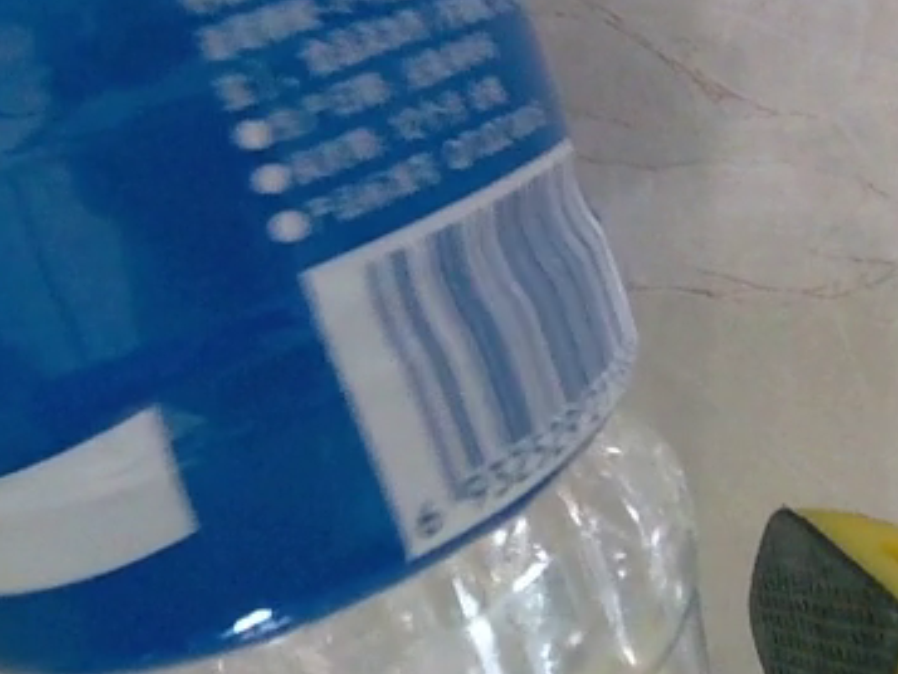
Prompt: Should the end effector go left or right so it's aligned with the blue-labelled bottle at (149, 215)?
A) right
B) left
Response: B)

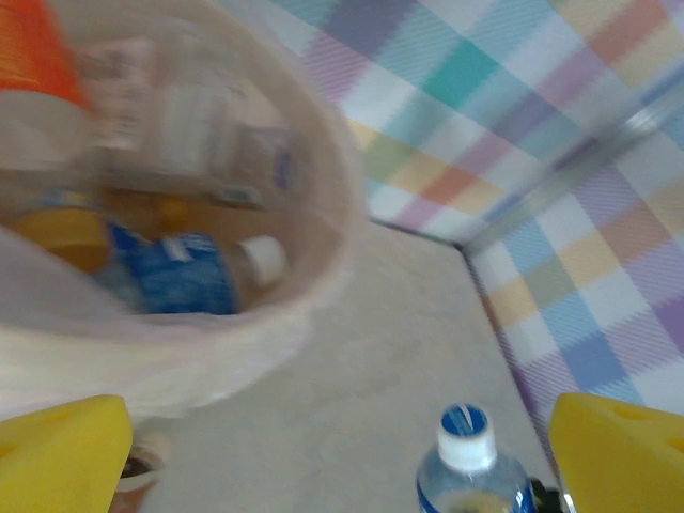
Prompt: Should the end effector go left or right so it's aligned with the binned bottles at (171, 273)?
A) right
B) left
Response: B)

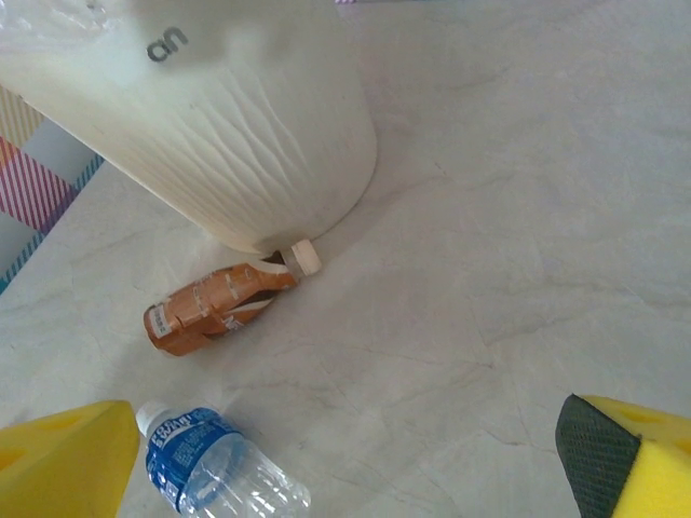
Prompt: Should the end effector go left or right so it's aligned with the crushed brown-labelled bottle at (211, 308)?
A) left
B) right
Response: A)

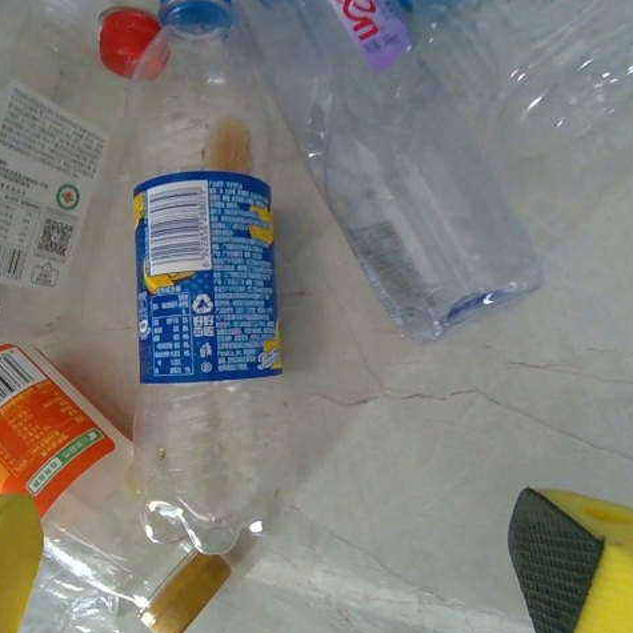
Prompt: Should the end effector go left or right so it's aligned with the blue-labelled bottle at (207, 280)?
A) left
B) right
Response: A)

